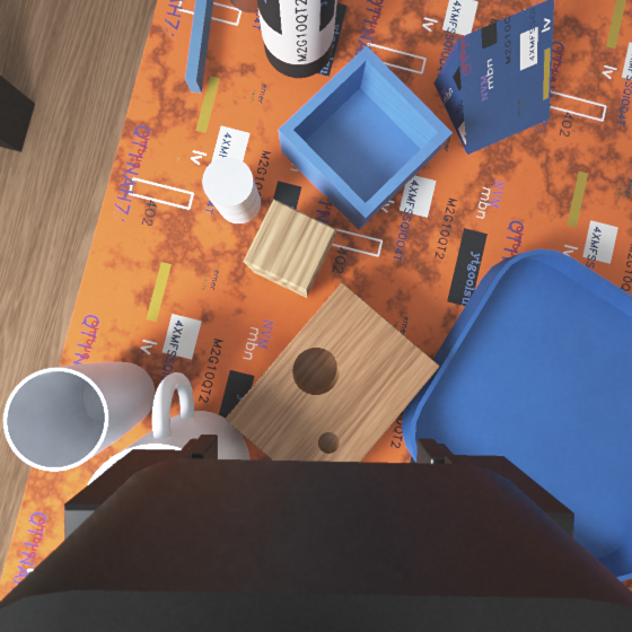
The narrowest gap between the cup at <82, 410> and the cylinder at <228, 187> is 13.6 cm.
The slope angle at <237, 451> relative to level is 90 degrees.
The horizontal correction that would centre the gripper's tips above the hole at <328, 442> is 3.4 cm.
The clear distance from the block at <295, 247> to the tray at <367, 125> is 2.5 cm.
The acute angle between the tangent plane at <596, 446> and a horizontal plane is 0 degrees.
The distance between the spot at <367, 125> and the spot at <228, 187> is 13.3 cm.
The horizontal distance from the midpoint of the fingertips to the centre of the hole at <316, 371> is 2.0 cm.
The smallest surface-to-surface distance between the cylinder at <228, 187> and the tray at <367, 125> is 3.7 cm.
